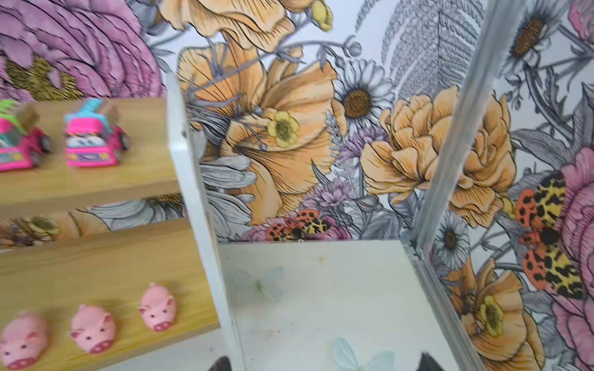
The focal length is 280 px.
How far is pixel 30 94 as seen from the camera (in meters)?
0.507

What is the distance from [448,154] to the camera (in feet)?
1.809

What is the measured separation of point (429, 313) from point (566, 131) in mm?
349

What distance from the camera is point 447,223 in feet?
1.925

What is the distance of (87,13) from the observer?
0.454m

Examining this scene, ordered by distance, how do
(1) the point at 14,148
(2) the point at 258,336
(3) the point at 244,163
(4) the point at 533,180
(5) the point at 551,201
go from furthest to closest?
(3) the point at 244,163
(2) the point at 258,336
(4) the point at 533,180
(5) the point at 551,201
(1) the point at 14,148

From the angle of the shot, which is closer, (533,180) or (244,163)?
(533,180)

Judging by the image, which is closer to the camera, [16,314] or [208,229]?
[208,229]

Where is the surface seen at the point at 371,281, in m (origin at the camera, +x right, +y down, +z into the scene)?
(0.157, 0.189, 0.556)

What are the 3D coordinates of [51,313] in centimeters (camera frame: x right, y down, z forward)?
(-26.7, 13.2, 32.3)

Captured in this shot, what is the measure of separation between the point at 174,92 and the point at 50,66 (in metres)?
0.329

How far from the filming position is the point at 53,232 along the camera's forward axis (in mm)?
645

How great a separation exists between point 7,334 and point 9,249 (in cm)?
51.5

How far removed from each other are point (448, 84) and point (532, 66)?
0.132 m

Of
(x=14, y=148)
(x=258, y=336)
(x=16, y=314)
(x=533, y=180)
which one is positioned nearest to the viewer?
(x=14, y=148)

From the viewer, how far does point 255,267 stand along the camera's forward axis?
583 mm

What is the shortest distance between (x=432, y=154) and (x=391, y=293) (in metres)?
0.285

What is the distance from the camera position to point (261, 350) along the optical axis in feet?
1.451

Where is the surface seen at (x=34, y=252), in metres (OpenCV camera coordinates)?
(-0.342, 0.084, 0.396)

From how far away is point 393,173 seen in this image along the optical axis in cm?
59.2

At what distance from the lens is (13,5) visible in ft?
1.477

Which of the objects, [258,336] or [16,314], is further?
[258,336]

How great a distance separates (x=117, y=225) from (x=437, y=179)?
70.2 cm
